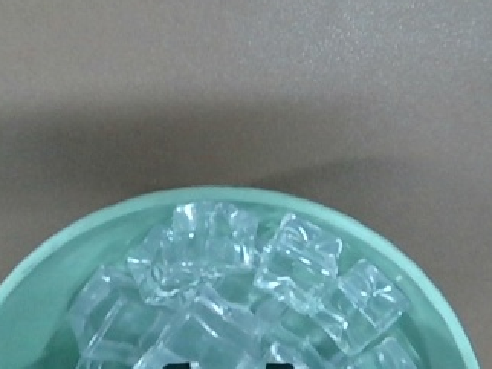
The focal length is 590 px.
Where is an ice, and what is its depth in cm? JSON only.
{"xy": [298, 264], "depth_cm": 17.0}
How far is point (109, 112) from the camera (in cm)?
18.7
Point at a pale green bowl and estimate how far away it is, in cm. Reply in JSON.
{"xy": [16, 363], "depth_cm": 16.2}
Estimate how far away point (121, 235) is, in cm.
17.1
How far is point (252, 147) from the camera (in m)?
0.189
